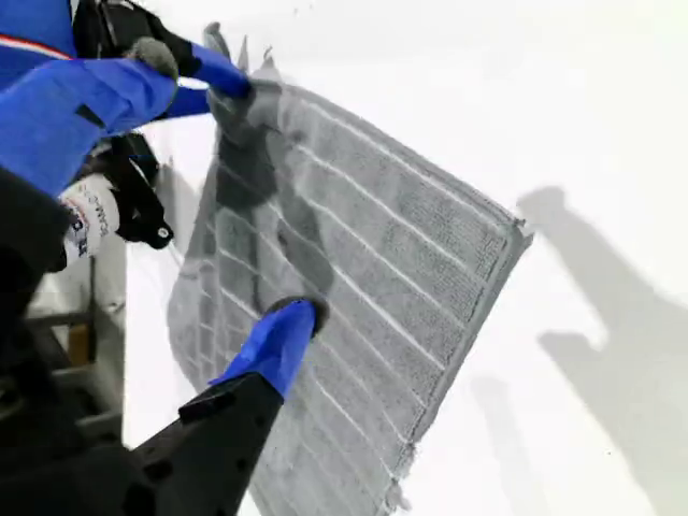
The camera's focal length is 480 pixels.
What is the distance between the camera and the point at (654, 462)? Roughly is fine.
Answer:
About 170 mm.
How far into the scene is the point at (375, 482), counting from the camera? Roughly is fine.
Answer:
About 279 mm.
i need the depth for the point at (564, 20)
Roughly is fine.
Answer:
About 175 mm.
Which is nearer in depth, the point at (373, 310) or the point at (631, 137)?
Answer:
The point at (631, 137).
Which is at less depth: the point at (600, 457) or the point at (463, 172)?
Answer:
The point at (600, 457).
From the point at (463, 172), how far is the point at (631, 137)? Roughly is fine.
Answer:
About 67 mm.
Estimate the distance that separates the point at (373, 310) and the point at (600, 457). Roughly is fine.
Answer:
About 121 mm.
